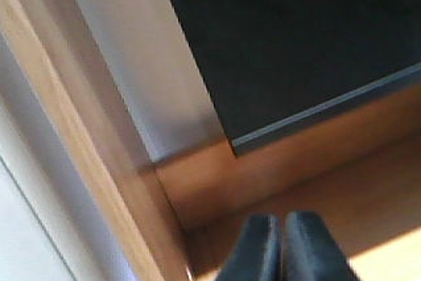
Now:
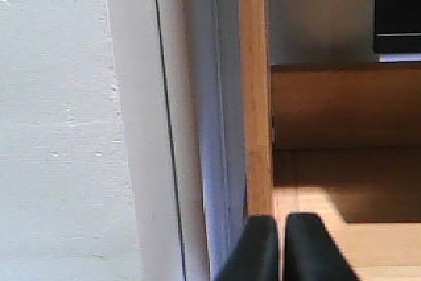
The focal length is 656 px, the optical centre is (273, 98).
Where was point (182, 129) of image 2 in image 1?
[89, 276]
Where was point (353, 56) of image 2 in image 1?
hidden
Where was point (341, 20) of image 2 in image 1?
[202, 93]
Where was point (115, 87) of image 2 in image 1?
out of view
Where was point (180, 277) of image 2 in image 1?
out of view
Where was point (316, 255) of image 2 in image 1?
on the gripper
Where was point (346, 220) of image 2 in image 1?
out of view
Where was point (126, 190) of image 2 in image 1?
out of view
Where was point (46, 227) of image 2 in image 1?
out of view
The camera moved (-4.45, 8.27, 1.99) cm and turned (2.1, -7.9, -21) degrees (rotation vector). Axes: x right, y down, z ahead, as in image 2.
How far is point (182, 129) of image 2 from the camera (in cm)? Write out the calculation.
Match in image 1: (89, 276)
Lens distortion: small
Corrected for the turn = (89, 276) rotated by (-2.1, 7.9, 21) degrees = (127, 235)
Disparity in y = 235 - 129 = 106 px
Pixels from centre = 235 - 98 = 137 px
Depth = (focal length × move down - pixels from centre × move ahead) / disparity = (656 × 8.27 - 137 × 1.99) / 106 = (5425.12 - 272.63) / 106 = 5152.49 / 106 = 48.6 cm
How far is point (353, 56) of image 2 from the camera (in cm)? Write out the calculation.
Match in image 1: hidden, so can't triangulate
Depth ≈ 63.3 cm
